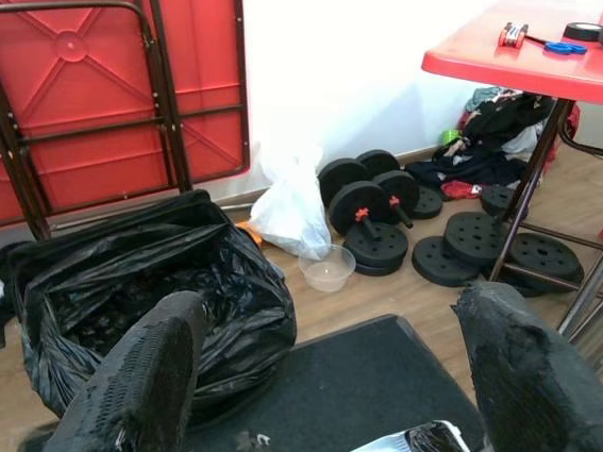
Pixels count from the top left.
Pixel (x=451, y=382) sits 0.999 m from the camera.
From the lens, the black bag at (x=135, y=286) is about 0.970 m away.
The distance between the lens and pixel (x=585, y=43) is 0.809 m.
